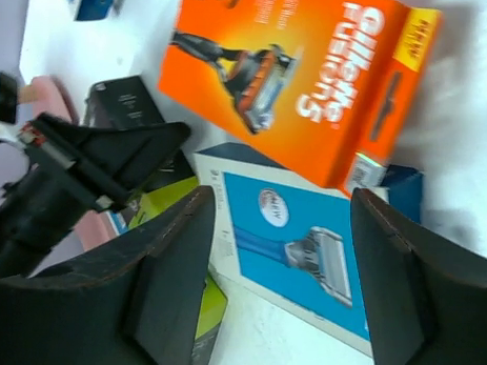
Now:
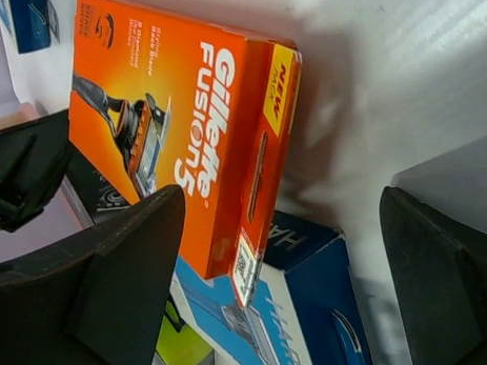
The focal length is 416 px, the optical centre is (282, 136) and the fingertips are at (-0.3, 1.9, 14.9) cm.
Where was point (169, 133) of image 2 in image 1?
[296, 74]
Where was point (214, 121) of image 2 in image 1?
[352, 62]
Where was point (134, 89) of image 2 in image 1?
[255, 41]
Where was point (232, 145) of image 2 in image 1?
[372, 79]
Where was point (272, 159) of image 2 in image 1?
[406, 90]
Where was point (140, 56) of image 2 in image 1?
[270, 14]
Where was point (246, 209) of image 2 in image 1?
[368, 132]
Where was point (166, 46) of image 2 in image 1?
[303, 6]
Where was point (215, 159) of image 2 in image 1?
[351, 91]
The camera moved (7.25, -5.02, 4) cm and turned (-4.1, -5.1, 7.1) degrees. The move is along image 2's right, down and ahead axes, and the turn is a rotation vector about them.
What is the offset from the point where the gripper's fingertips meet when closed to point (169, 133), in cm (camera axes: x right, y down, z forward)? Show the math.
Match in image 1: (296, 74)
Lens distortion: small
Without the rotation = (296, 74) rotated by (4.1, 5.1, -7.1) degrees = (324, 39)
Disparity in x = 324 - 169 = 155 px
Pixels from centre = 324 - 282 = 42 px
Depth = (focal length * move right - pixels from centre * move ahead) / disparity = (416 * 7.25 - 42 * 4) / 155 = (3016 - 168) / 155 = 2848 / 155 = 18.4 cm
Right of the camera = (x - centre x) * depth / focal length = (169 - 282) * 18.4 / 416 = -5.0 cm
Down from the camera = (y - centre y) * depth / focal length = (133 - 136) * 18.4 / 416 = -0.1 cm
Offset = (right, down, depth) - fingertips = (-5.0, -0.1, 18.4) - (-0.3, 1.9, 14.9) = (-4.7, -2.0, 3.5) cm
Between the fingers? no
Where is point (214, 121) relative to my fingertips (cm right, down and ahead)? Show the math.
Match in image 1: (352, 62)
Lens distortion: small
Without the rotation = (352, 62) rotated by (4.1, 5.1, -7.1) degrees = (380, 18)
Disparity in x = 380 - 214 = 166 px
Pixels from centre = 380 - 282 = 98 px
Depth = (focal length * move right - pixels from centre * move ahead) / disparity = (416 * 7.25 - 98 * 4) / 166 = (3016 - 392) / 166 = 2624 / 166 = 15.8 cm
Right of the camera = (x - centre x) * depth / focal length = (214 - 282) * 15.8 / 416 = -2.6 cm
Down from the camera = (y - centre y) * depth / focal length = (121 - 136) * 15.8 / 416 = -0.6 cm
Offset = (right, down, depth) - fingertips = (-2.6, -0.6, 15.8) - (-0.3, 1.9, 14.9) = (-2.3, -2.5, 0.9) cm
Between the fingers? no
